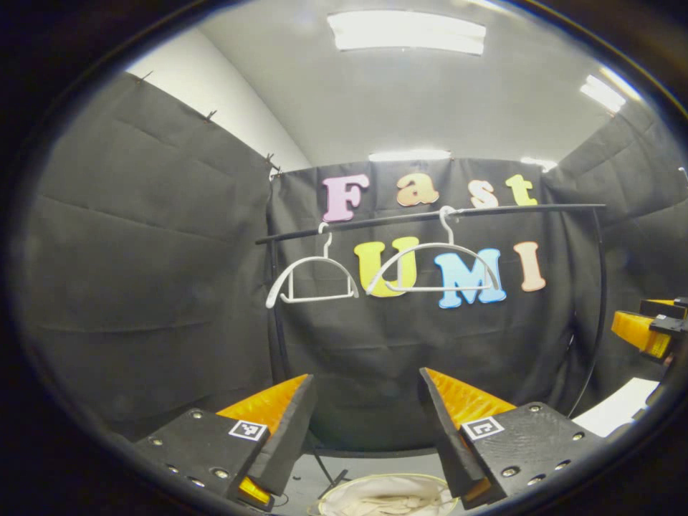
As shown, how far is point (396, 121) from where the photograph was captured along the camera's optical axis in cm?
244.8

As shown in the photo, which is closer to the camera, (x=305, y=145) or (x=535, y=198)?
(x=535, y=198)

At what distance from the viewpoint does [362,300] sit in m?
1.053

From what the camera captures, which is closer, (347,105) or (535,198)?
(535,198)

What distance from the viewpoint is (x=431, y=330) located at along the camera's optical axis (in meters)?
0.950

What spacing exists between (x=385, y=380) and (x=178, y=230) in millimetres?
1154

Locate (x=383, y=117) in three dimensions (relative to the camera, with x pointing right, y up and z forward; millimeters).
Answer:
(471, 2080, 2434)

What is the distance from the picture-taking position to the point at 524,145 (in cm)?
202.1

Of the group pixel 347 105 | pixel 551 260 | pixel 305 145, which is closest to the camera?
pixel 551 260

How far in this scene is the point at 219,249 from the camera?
915mm

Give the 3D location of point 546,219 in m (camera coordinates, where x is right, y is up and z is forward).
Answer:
(1.097, 0.249, 0.871)

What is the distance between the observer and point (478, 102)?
1.715 metres

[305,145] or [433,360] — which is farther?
[305,145]

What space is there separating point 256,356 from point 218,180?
98.3 cm

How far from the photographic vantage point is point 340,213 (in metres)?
1.190

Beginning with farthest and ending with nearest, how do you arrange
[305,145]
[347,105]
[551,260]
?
[305,145] → [347,105] → [551,260]

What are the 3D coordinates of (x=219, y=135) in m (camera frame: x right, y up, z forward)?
(-0.674, 0.728, 0.915)

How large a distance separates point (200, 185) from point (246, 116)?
1.497 m

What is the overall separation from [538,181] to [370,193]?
3.580ft

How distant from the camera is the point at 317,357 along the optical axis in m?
1.024

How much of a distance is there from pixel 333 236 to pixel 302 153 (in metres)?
2.551

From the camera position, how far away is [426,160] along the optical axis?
1158mm

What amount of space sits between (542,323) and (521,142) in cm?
285.8
